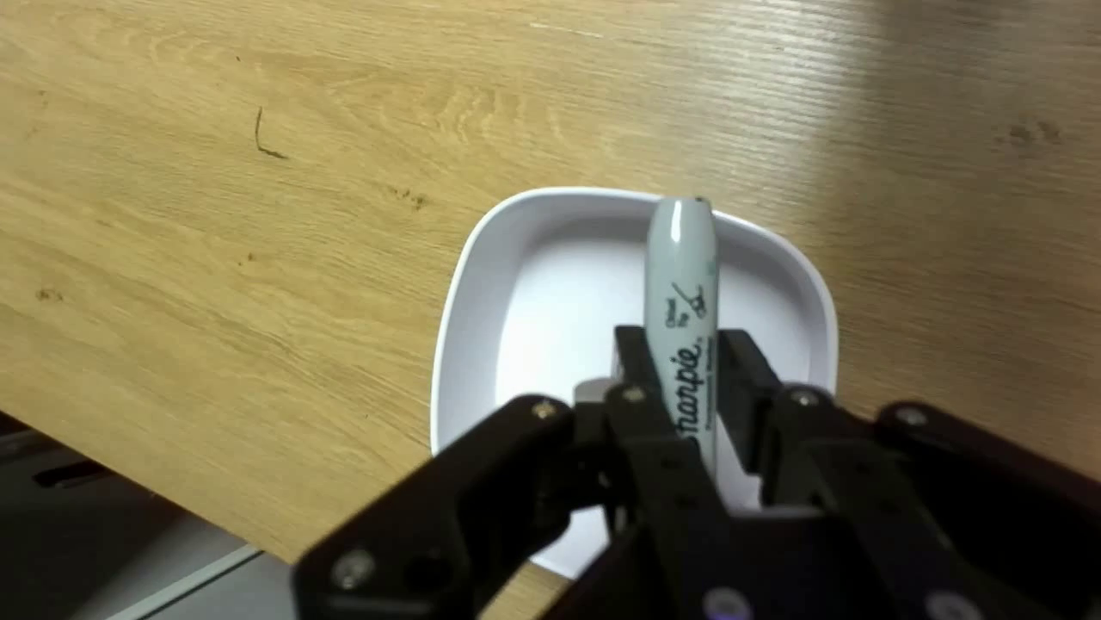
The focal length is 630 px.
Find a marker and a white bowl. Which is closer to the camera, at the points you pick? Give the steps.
Marker: pixel (681, 266), depth: about 15.9 cm
White bowl: pixel (472, 340), depth: about 32.6 cm
Depths: 15.9 < 32.6
Answer: marker
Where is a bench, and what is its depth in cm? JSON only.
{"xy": [259, 259], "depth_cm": 41.7}
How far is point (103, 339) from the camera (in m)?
0.47
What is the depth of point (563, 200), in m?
0.29
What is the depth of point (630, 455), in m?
0.10
